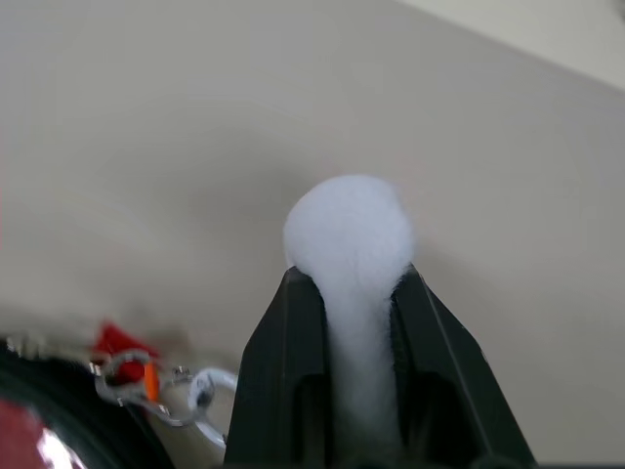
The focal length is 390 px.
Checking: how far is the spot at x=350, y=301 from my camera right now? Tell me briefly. Estimated at 7.1 centimetres.
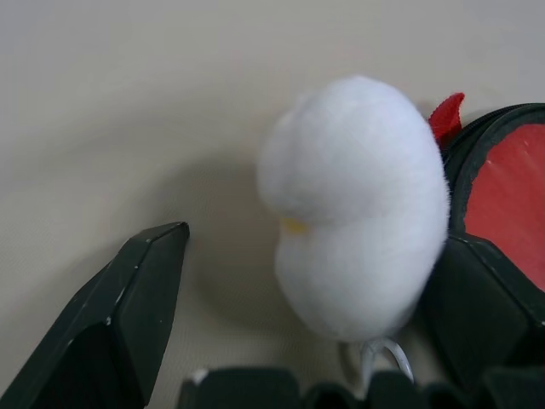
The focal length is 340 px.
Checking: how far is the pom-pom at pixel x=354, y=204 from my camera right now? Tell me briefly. Estimated at 6.7 centimetres.
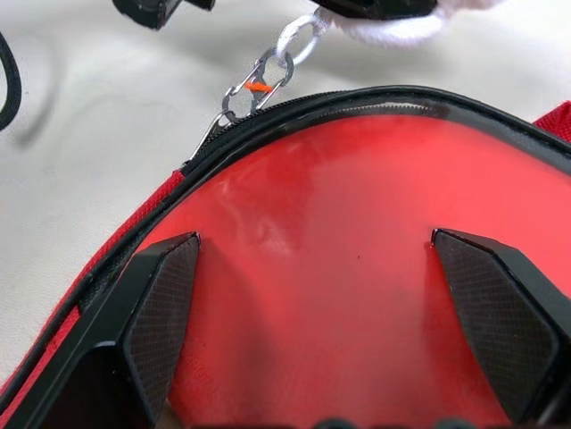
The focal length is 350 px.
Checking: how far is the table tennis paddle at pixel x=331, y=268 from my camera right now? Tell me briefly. Estimated at 10.2 centimetres.
